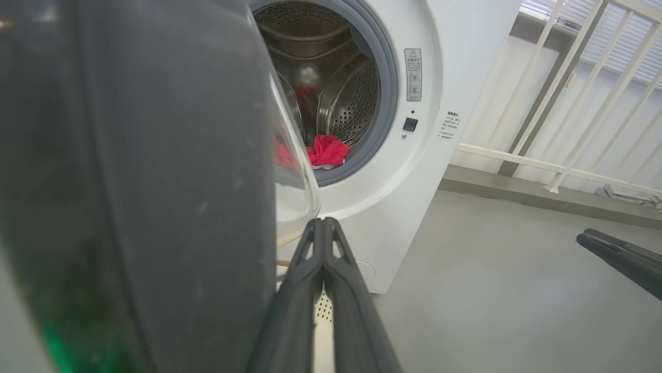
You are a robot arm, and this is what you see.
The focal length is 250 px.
Depth of the point at (393, 131) from the viewer?
Options: 484 mm | 955 mm
484 mm
Where along the depth axis is the point at (394, 238), counting from the camera?
Options: 595 mm | 1256 mm
595 mm
Judging by depth only, is the point at (313, 116) nearer to the viewer than the point at (550, 214)?
Options: Yes | No
Yes
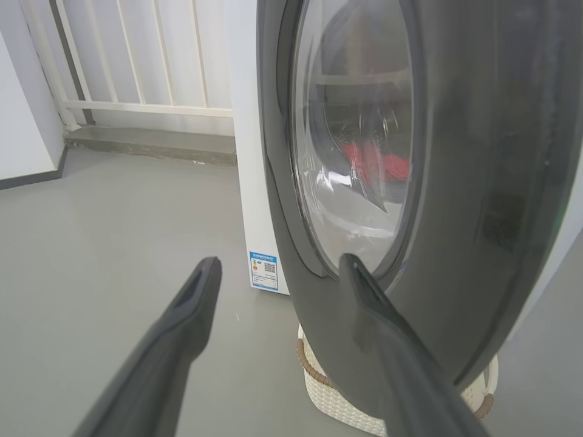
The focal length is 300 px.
Depth of the point at (79, 340) from the viewer?
Options: 633 mm | 1128 mm
633 mm
Where along the depth axis is the point at (179, 64), counting from the camera?
Options: 614 mm | 297 mm | 143 mm | 1270 mm
1270 mm
Judging by depth only, is the point at (101, 99) nearer to the viewer than the point at (218, 217)?
Options: No | Yes
No
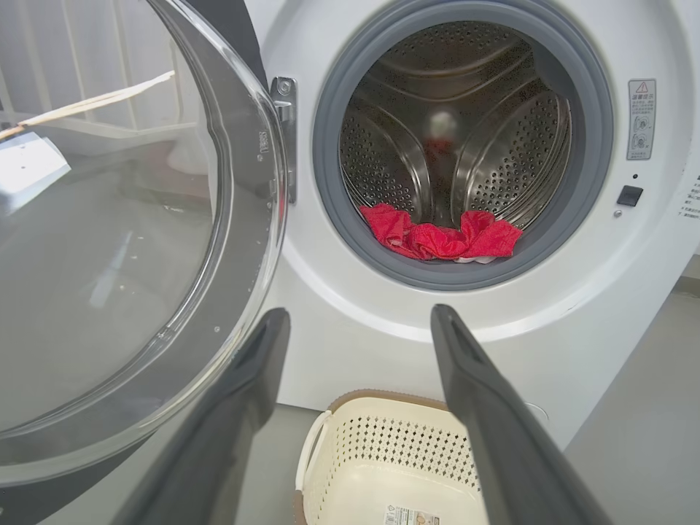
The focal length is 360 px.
Depth of the point at (620, 142) from the viewer?
Options: 211 mm | 1288 mm | 386 mm | 705 mm
386 mm
Where along the depth axis is the point at (317, 399), counting from the camera?
Options: 421 mm | 689 mm
689 mm
Judging by depth only, is the point at (421, 461) nearer to the viewer than the point at (580, 230)?
Options: No | Yes
No
